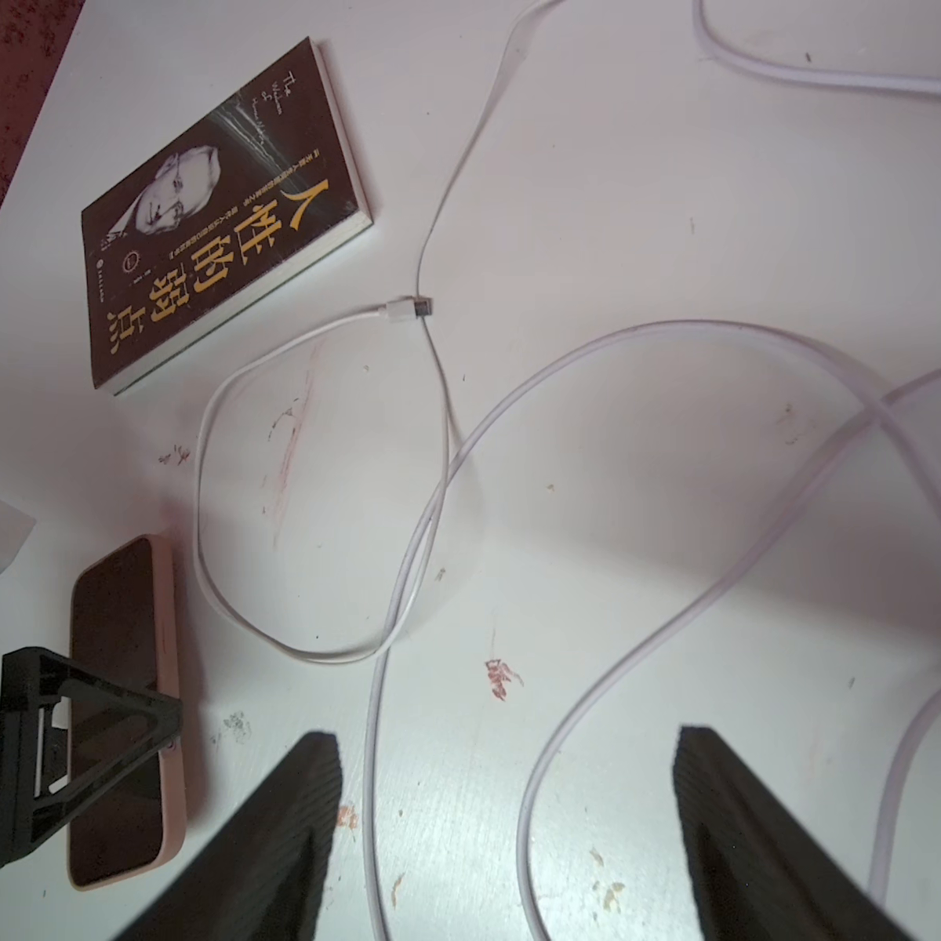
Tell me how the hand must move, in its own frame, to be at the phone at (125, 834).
left 0.175 metres, down 0.165 metres and forward 0.083 metres
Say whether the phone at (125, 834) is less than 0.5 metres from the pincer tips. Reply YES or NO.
YES
